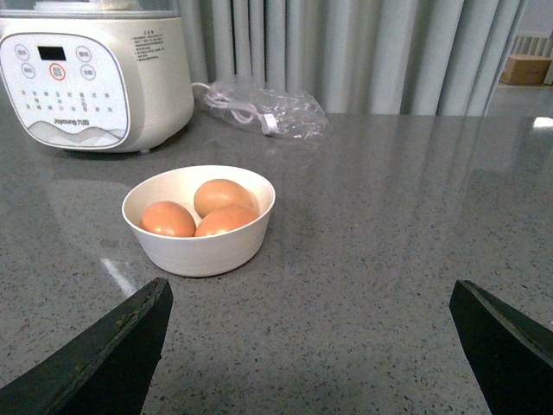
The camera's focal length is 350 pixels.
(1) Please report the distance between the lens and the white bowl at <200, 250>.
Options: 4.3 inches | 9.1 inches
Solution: 9.1 inches
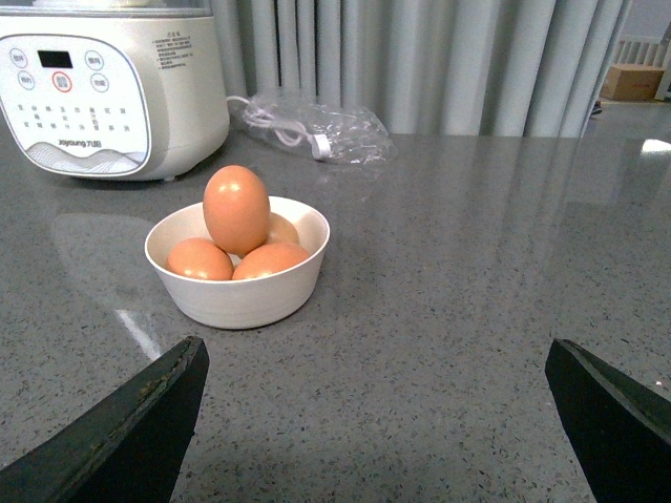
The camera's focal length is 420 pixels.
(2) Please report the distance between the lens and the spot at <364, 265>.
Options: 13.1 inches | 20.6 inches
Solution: 13.1 inches
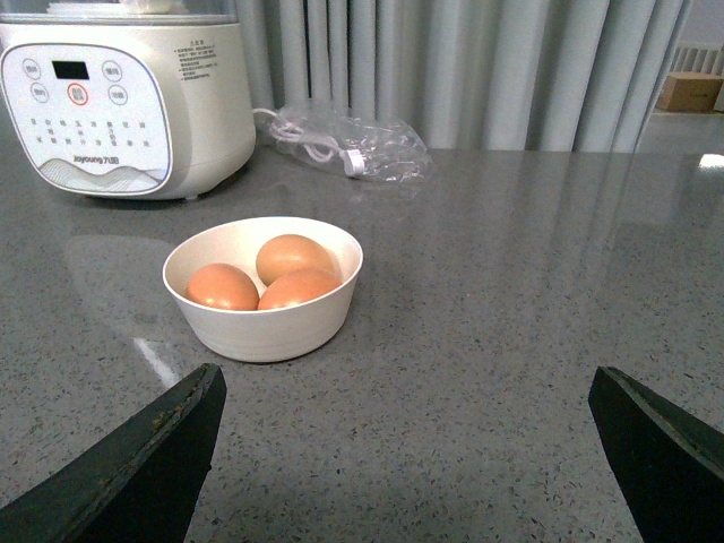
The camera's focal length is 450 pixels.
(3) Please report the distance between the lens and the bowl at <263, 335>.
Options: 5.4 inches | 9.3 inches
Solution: 9.3 inches
